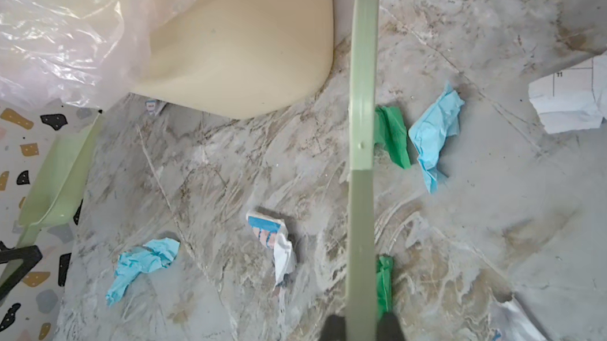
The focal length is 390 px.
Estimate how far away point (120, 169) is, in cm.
67.1
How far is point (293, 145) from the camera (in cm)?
44.6
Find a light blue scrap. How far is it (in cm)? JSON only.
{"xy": [436, 124], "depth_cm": 32.1}
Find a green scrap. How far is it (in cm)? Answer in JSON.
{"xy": [390, 134], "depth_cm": 36.3}
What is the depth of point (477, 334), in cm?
28.8
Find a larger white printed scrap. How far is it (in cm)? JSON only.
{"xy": [575, 97], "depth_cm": 27.4}
